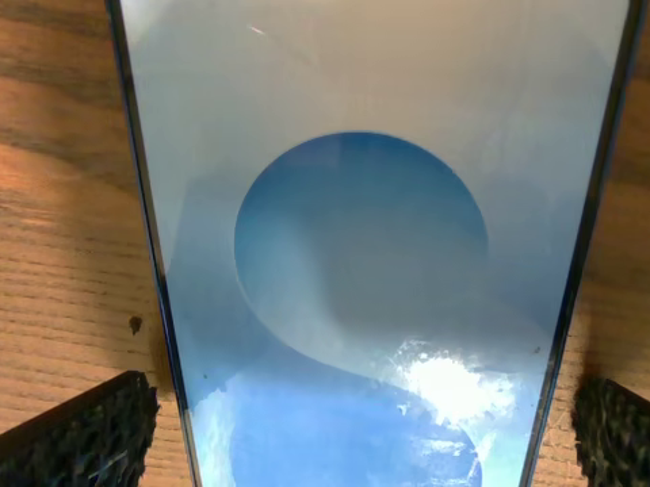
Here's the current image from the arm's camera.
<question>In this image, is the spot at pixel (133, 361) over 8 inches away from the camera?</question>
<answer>Nope.</answer>
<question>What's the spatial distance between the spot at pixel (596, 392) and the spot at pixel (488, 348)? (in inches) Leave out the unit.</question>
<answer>1.0</answer>
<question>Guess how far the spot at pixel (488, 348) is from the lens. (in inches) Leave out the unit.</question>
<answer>3.2</answer>
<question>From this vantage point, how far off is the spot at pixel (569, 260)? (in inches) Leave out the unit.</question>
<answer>3.0</answer>
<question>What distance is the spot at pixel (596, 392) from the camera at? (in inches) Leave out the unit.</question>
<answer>3.3</answer>
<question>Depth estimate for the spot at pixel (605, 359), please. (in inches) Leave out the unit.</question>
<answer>3.4</answer>
